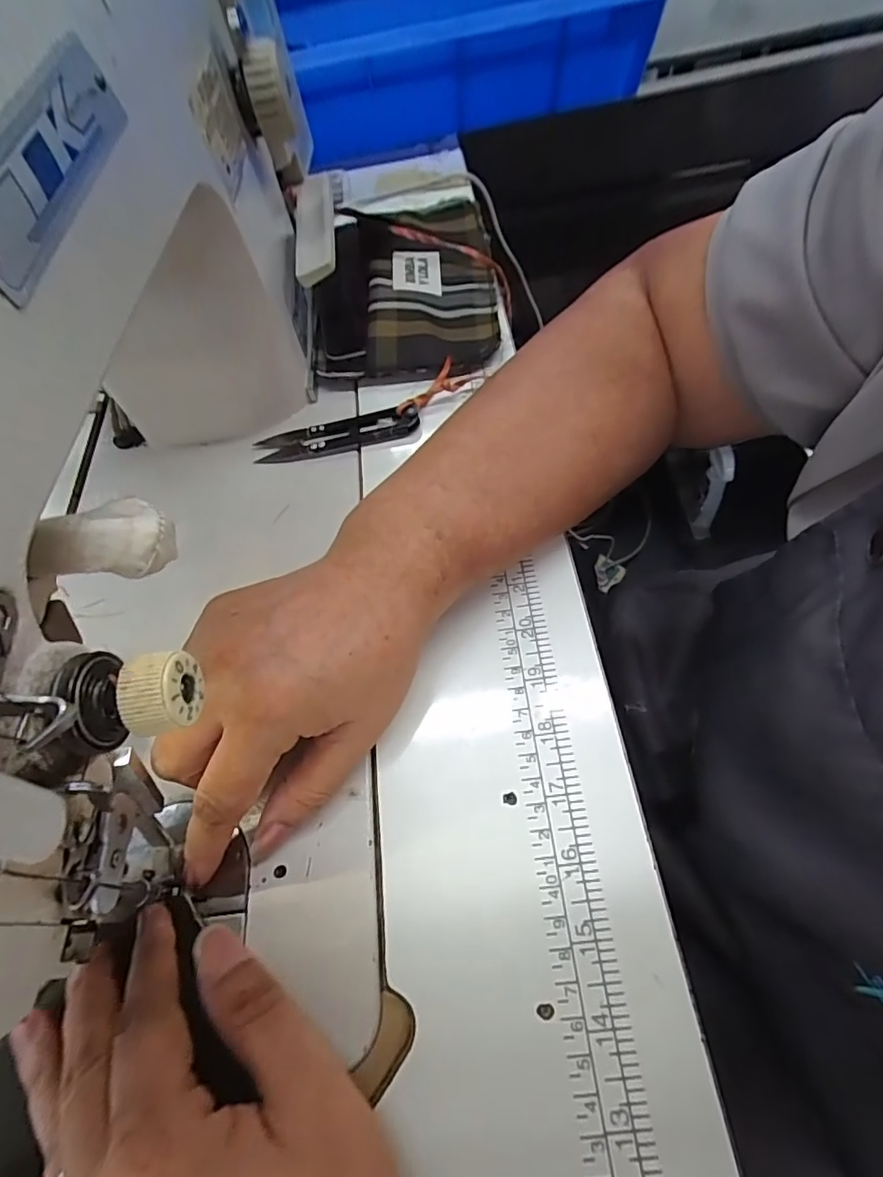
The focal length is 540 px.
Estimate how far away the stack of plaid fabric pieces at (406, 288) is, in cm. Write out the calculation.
Edge pixels: (313, 288), (498, 288)
Physical size ≈ 13.0 cm
Size in pixels = 498 - 313 = 185 px
Distance from the camera = focal length · physical size / size in pixels = 540 · 13.0 / 185 = 37.9 cm
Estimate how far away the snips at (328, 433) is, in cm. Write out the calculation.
Edge pixels: (256, 460), (420, 422)
Physical size ≈ 10.3 cm
Size in pixels = √((420 - 256)² + (460 - 422)²) = 168 px
Distance from the camera = focal length · physical size / size in pixels = 540 · 10.3 / 168 = 33.1 cm
